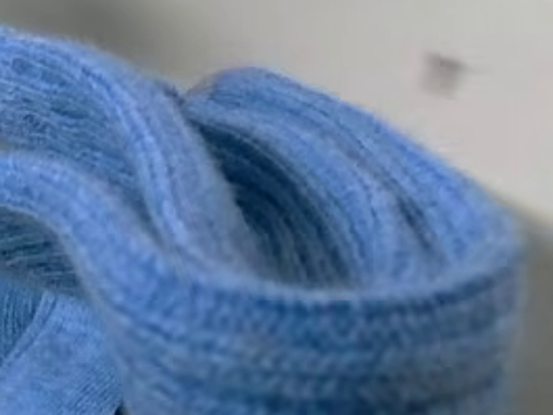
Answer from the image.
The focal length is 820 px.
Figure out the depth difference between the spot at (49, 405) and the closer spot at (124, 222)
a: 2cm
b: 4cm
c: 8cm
b
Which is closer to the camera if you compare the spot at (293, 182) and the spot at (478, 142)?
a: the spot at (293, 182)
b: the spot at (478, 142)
a
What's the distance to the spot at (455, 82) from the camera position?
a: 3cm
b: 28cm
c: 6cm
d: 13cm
d
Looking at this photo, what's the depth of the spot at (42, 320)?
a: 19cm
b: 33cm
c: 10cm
c
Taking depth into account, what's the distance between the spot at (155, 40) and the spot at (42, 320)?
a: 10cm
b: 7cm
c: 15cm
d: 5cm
b
